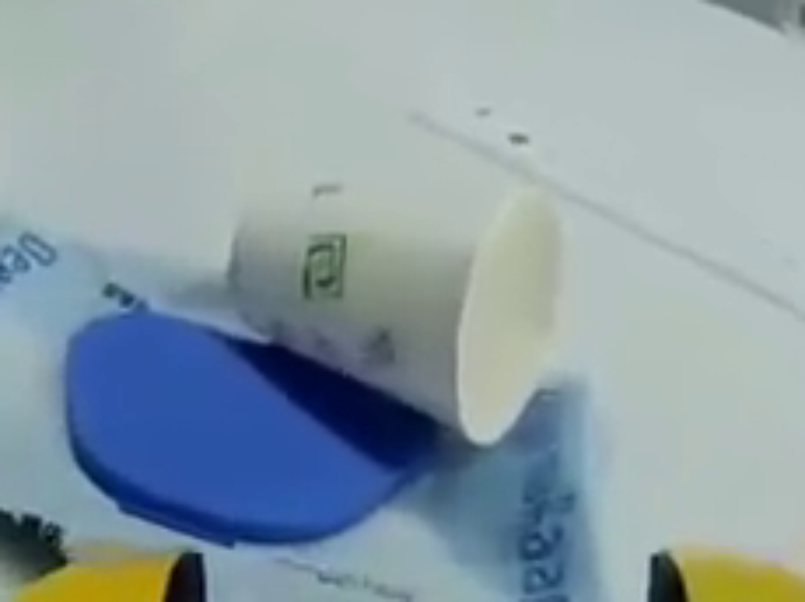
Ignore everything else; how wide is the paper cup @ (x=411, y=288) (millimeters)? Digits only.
57
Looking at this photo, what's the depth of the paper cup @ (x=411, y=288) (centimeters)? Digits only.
18.0
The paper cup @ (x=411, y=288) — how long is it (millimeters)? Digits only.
94
